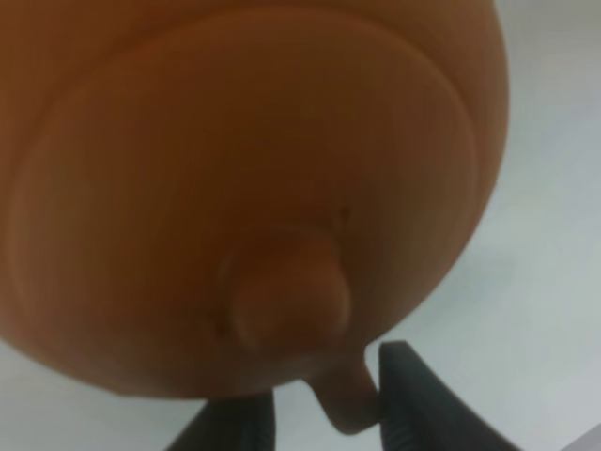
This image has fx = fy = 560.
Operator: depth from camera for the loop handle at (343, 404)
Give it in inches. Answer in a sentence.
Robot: The distance between the camera and the loop handle at (343, 404) comes out to 4.2 in.
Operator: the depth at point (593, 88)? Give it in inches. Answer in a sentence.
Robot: Looking through the camera, point (593, 88) is about 6.2 in away.
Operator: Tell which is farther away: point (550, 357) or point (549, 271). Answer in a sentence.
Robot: Between point (550, 357) and point (549, 271), the greater distance from the camera belongs to point (550, 357).
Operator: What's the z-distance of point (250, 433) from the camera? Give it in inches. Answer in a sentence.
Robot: The depth of point (250, 433) is 3.4 in.
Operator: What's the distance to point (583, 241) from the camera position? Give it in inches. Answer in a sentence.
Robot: The z-distance from the camera to point (583, 241) is 7.9 in.
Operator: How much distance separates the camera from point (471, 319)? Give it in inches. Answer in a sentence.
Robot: Looking through the camera, point (471, 319) is about 8.2 in away.
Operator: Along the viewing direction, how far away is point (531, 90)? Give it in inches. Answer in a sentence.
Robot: The image puts point (531, 90) at a depth of 6.0 in.
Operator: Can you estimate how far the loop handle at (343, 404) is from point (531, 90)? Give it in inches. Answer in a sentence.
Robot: In the real scene, point (531, 90) and the loop handle at (343, 404) are separated by 3.9 in, point to point.
